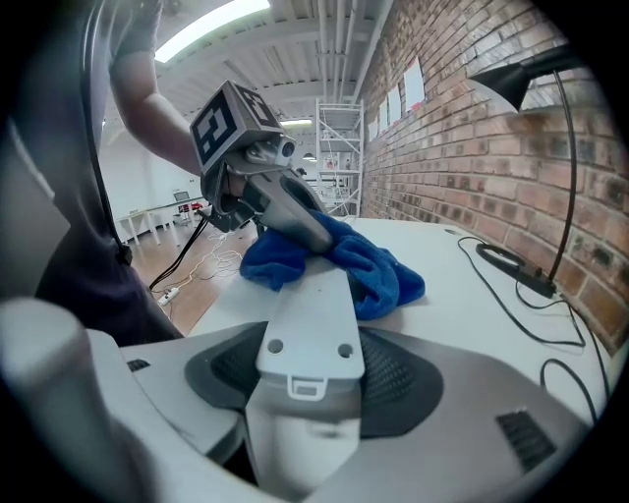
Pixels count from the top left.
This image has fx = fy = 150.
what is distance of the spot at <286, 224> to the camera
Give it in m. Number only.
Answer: 0.134
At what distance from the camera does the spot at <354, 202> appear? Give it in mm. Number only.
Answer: 2130
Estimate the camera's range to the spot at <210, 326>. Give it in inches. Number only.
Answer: 4.3
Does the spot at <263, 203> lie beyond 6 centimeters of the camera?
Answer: yes
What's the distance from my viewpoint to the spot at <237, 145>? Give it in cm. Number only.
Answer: 10.0
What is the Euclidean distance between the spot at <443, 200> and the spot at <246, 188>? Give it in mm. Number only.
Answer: 720
